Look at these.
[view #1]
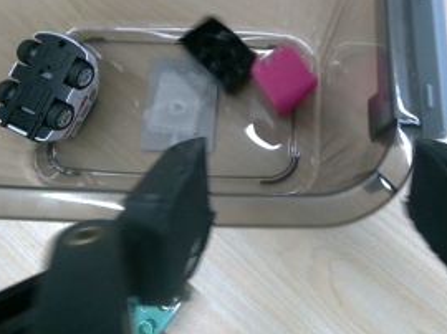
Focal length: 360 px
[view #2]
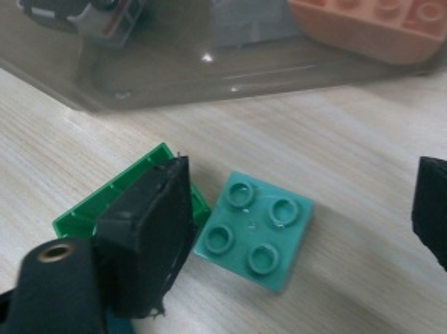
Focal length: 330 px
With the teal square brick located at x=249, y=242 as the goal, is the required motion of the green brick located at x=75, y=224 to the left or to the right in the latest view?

right

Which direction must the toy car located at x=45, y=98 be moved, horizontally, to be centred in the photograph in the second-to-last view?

right

